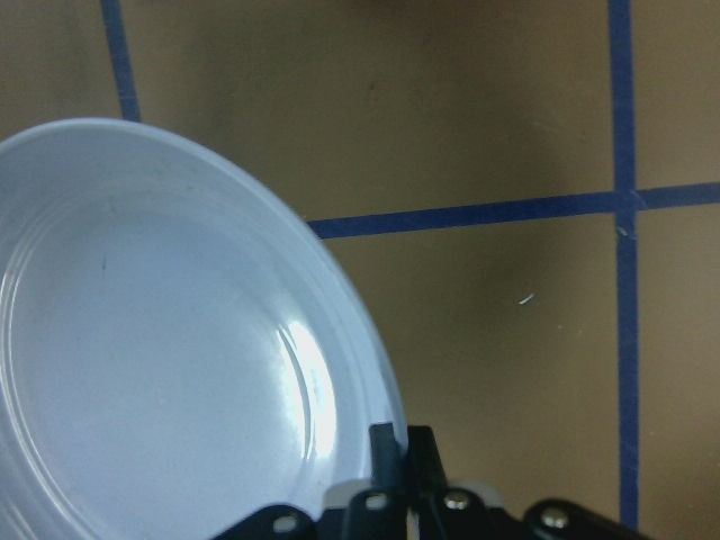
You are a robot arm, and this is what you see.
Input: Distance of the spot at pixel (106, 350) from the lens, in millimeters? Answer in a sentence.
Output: From the lens, the spot at pixel (106, 350) is about 211 mm away.
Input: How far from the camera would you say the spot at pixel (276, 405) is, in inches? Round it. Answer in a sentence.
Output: The depth of the spot at pixel (276, 405) is 8 in.
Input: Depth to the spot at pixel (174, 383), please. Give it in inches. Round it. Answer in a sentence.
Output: In camera coordinates, the spot at pixel (174, 383) has a depth of 8 in.
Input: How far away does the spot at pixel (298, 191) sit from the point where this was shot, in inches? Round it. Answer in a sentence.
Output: The spot at pixel (298, 191) is at a depth of 10 in.
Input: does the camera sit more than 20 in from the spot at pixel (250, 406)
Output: No.
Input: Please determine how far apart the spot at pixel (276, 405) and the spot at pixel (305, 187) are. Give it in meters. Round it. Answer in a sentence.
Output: The segment joining the spot at pixel (276, 405) and the spot at pixel (305, 187) has a length of 0.11 m.
